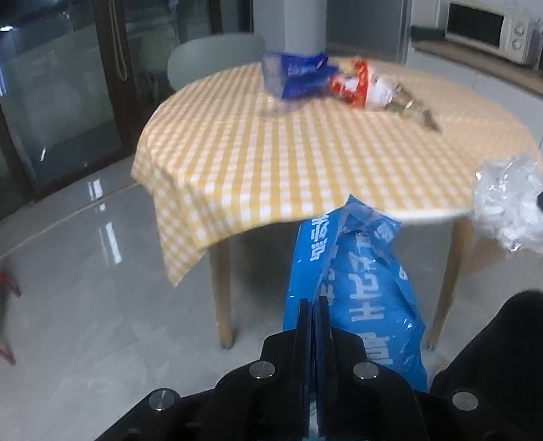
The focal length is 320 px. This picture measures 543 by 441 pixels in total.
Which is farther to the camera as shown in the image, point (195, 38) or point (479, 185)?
point (195, 38)

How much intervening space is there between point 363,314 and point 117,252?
1.420 metres

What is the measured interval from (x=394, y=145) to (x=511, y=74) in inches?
44.08

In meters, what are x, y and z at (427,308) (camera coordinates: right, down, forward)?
(0.547, 0.311, 0.992)

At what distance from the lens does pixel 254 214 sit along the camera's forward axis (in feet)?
1.050

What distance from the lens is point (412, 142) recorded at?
0.417 metres

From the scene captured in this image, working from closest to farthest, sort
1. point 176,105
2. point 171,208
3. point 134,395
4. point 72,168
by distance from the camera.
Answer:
1. point 171,208
2. point 176,105
3. point 134,395
4. point 72,168

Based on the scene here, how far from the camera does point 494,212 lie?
213mm

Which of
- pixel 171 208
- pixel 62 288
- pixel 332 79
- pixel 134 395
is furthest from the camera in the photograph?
pixel 62 288

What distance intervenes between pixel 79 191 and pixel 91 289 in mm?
885

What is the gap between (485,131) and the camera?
0.456 m

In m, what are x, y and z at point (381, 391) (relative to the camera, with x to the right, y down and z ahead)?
(0.026, 0.042, 0.066)

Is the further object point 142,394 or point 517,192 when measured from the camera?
point 142,394

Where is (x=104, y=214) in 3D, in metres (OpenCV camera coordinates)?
(-0.911, -0.040, 1.558)

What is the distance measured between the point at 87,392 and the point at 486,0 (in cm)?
264.7

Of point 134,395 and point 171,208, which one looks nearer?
point 171,208

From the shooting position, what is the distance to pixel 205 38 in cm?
129.0

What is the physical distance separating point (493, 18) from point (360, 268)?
63.66 inches

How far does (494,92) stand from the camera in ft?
3.498

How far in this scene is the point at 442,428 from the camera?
57 mm

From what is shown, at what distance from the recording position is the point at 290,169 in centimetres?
37.2

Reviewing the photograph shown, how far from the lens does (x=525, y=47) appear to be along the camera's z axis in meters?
0.935

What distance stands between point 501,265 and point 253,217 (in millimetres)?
1272
